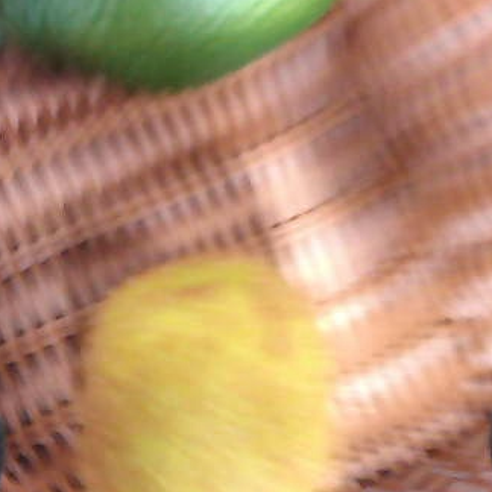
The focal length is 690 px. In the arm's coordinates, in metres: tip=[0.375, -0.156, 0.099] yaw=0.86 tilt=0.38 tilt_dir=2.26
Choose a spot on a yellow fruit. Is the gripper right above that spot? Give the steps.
Yellow fruit: at (204, 415)
Spot straight below the gripper: (250, 416)
Offset right in the image ≈ -0.009 m
Offset up in the image ≈ 0.000 m
Image right, in the arm's axes = (cos(yaw), sin(yaw)) = (cos(0.86), sin(0.86)) = (0.652, 0.758)
Image up, in the arm's axes = (-sin(yaw), cos(yaw)) = (-0.758, 0.652)
Move = offset right × image right + offset up × image up = -0.009 × (0.652, 0.758) + 0.000 × (-0.758, 0.652) = (-0.006, -0.007) m
Target = tip + move = (0.375, -0.156) + (-0.006, -0.007) = (0.369, -0.163) m
Distance to move = √((-0.006)² + (-0.007)²) = 0.009 m
Lined up (within 0.02 m)? 0.009 < 0.02, so yes
